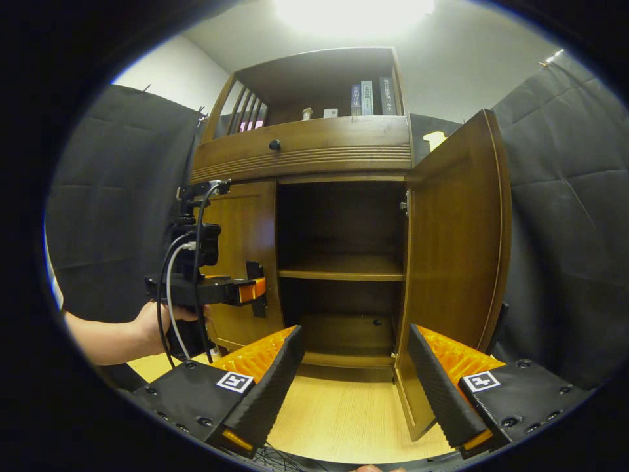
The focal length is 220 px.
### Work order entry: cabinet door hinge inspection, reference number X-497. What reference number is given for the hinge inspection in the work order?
The reference number given is X-497.

### is the wooden shoe cabinet @ (329,147) behind the spot at pixel (520,145) depth-wise
(yes/no)
No.

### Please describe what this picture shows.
A wooden cabinet with an open door and empty lower shelves stands before dark drapes, while a person's hand holds a black and orange gripper device at the left and another gripper's jaws extend into the foreground.

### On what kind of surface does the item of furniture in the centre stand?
It stands on a light, wood-coloured surface.

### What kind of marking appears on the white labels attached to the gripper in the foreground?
The white labels bear black, square-patterned markers.

### Distance of the shelf @ (342,267) from the lens?
491 millimetres.

